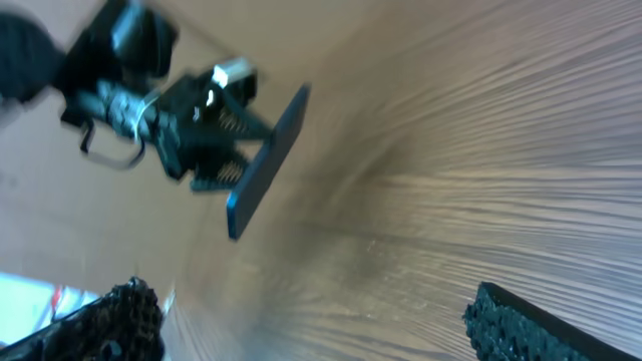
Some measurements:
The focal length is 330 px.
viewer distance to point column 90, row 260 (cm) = 86.6
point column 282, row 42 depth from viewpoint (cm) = 85.2
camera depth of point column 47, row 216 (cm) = 82.0
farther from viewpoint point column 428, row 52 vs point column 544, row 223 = point column 428, row 52
